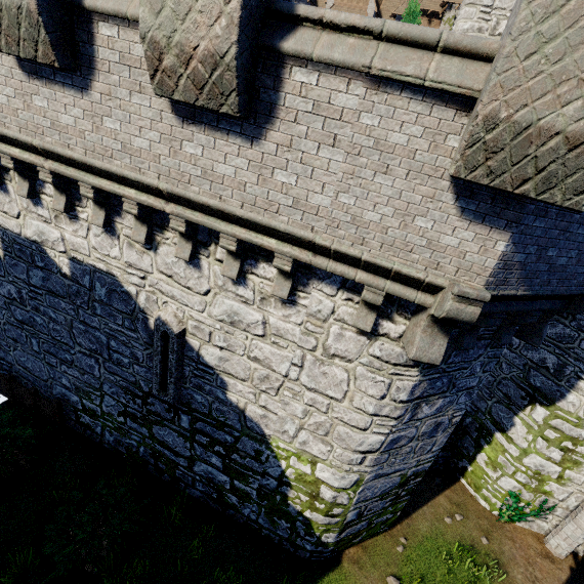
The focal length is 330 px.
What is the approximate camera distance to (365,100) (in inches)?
153

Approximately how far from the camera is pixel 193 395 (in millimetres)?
7780

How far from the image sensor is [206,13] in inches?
147

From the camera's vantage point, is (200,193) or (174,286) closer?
(200,193)

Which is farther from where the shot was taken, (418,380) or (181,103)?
(418,380)

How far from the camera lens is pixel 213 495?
8.98 meters

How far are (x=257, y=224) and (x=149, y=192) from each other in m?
2.10

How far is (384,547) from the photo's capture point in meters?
9.11

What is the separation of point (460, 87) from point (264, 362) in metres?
5.30

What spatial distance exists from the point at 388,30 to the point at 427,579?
39.6 ft

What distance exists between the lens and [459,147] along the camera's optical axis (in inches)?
135

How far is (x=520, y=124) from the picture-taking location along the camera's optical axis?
2955 mm

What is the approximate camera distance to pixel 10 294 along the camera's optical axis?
901 cm

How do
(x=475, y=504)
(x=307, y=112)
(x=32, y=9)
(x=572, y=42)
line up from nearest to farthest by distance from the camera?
(x=572, y=42) < (x=307, y=112) < (x=32, y=9) < (x=475, y=504)

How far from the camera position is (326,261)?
490 centimetres

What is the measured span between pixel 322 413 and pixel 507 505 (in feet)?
27.2

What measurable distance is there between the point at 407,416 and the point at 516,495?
740 centimetres

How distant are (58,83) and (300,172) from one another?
429cm

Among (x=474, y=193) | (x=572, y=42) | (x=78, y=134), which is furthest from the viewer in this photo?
(x=78, y=134)

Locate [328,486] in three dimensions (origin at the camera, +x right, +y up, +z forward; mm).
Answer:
(819, -4327, 7198)

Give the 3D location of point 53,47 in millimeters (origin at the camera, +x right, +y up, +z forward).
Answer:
(-3357, 3450, 4840)

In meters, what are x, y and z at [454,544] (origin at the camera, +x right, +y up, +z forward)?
(4.90, -7.61, 9.55)

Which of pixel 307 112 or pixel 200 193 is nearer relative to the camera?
pixel 307 112
